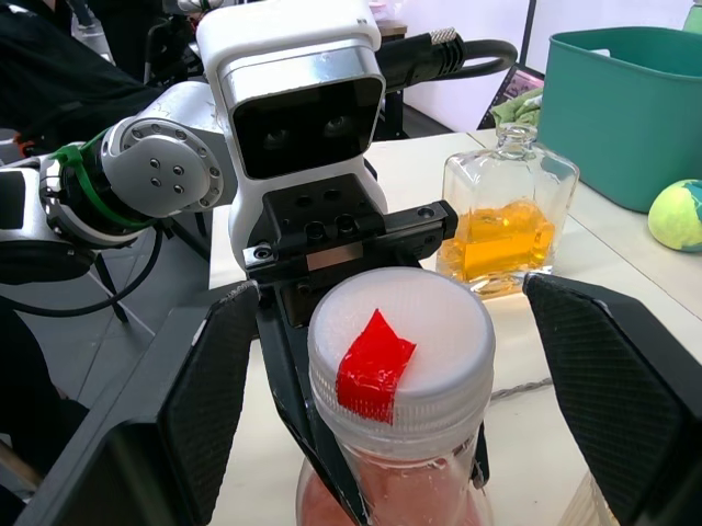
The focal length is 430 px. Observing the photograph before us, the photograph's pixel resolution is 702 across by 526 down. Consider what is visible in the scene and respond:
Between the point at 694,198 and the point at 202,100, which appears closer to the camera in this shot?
the point at 202,100

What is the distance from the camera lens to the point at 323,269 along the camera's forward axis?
13.8 centimetres

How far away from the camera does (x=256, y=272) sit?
0.133 meters

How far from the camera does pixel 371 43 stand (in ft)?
0.362

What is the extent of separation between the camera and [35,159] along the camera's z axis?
267mm

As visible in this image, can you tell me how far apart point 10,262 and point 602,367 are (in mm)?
316

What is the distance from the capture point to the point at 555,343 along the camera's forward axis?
9.1 centimetres

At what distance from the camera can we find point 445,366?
7.7 cm

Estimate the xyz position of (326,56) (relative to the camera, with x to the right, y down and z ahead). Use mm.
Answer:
(-6, -50, 105)

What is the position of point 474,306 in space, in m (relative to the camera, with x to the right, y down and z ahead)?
(0.025, 0.009, 0.086)

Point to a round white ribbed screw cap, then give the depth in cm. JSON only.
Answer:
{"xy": [399, 340], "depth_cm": 8.0}

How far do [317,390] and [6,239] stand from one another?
260mm

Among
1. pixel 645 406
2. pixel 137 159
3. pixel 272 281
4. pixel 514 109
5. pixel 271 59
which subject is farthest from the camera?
pixel 514 109

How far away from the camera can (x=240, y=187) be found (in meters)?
0.144

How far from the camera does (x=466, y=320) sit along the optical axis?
84 mm

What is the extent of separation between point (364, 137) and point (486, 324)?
74 millimetres

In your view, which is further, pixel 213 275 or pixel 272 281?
pixel 213 275

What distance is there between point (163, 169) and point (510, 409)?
0.259 meters
